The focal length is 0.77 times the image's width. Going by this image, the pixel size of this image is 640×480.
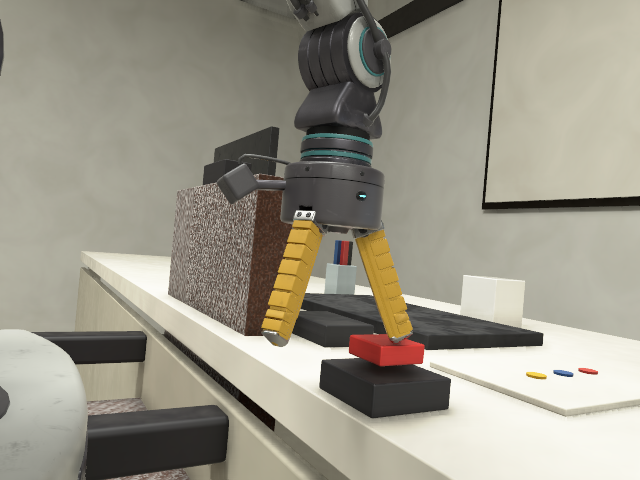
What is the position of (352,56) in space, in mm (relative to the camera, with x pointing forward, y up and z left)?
(401, 147, -26)

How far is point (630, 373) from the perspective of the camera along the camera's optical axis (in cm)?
63.7

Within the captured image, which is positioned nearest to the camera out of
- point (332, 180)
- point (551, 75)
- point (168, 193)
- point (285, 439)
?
point (332, 180)

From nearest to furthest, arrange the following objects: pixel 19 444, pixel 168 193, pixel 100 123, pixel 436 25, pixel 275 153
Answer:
pixel 19 444, pixel 275 153, pixel 436 25, pixel 100 123, pixel 168 193

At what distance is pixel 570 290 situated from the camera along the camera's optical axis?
2.508 metres

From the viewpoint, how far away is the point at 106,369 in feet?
5.044

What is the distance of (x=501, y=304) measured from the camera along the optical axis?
3.333 ft

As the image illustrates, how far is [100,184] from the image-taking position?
416.5 cm

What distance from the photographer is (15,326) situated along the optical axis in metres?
3.895

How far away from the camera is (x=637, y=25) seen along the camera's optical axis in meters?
2.282

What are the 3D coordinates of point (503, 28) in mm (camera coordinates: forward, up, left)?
(2955, 1251, -1086)

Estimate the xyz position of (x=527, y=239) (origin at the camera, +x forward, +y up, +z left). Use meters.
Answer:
(2.749, 0.003, -1.142)

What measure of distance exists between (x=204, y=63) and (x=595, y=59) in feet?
10.796

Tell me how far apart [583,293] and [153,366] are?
2.174 meters

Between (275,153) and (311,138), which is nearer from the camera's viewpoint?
(311,138)

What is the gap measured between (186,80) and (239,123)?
603 millimetres

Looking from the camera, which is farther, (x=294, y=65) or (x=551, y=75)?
(x=294, y=65)

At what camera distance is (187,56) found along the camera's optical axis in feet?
14.727

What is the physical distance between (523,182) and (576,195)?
32.7 centimetres

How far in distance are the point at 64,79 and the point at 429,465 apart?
4484mm

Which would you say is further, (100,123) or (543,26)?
(100,123)

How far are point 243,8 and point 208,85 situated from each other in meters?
0.843

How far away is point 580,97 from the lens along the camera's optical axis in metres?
2.495
